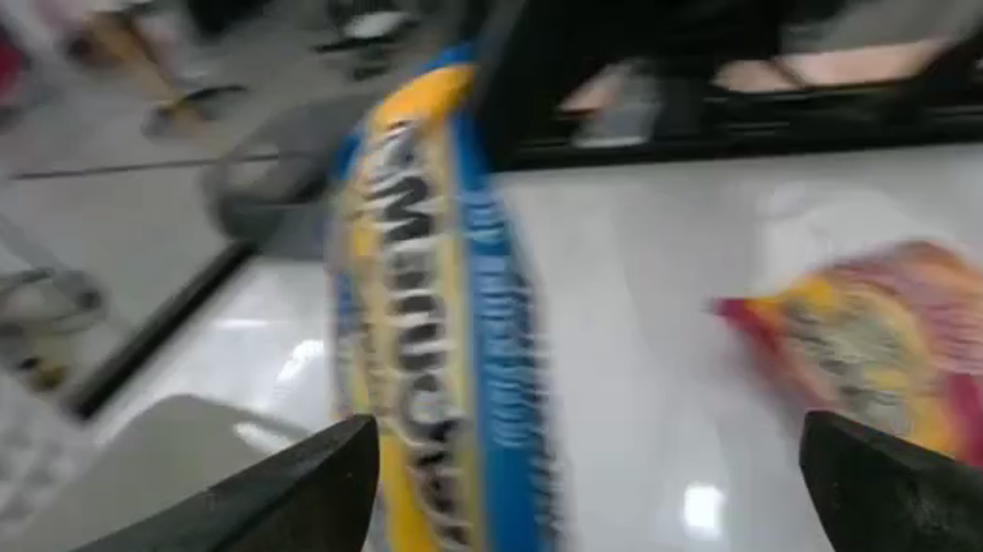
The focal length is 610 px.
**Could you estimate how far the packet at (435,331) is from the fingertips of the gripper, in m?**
That's about 0.037 m.

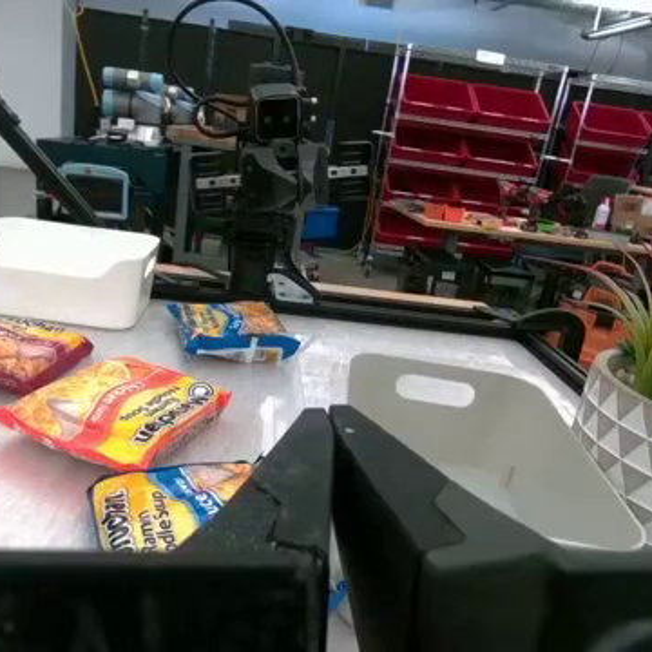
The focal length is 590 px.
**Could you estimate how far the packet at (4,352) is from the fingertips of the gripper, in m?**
That's about 0.418 m.

